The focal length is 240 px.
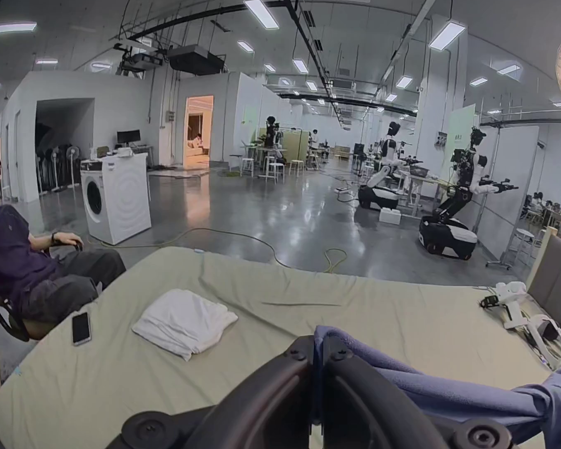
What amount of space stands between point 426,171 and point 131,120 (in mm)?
7535

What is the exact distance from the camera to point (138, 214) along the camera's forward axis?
224.1 centimetres

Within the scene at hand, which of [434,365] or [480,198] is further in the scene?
[480,198]

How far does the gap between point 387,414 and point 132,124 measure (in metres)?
7.841

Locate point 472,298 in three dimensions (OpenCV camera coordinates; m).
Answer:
(0.838, 0.321, 0.759)

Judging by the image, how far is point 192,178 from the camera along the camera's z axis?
17.385 feet

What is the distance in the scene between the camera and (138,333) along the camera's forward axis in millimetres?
570

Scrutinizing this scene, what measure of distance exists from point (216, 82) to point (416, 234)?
6692 mm

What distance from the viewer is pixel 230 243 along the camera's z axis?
90.33 inches

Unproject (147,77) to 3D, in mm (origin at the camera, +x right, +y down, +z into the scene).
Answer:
(-4237, -4452, 5650)

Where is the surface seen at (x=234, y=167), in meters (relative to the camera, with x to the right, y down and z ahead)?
(-1.302, -1.580, 6.459)

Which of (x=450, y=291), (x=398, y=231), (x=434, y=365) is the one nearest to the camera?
(x=434, y=365)

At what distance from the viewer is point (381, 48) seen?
16.965 feet

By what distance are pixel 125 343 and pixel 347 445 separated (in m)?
0.719

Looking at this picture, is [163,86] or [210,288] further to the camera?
[163,86]

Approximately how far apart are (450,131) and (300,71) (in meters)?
4.978

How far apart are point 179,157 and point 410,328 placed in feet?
24.856

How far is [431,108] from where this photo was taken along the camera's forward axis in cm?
440.2

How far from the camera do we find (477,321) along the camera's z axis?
0.613 meters

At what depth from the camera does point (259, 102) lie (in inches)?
269.23

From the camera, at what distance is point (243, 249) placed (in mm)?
2172

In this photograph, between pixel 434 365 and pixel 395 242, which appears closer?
pixel 434 365

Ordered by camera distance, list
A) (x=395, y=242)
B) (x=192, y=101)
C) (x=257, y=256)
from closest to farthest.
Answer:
(x=257, y=256) < (x=395, y=242) < (x=192, y=101)
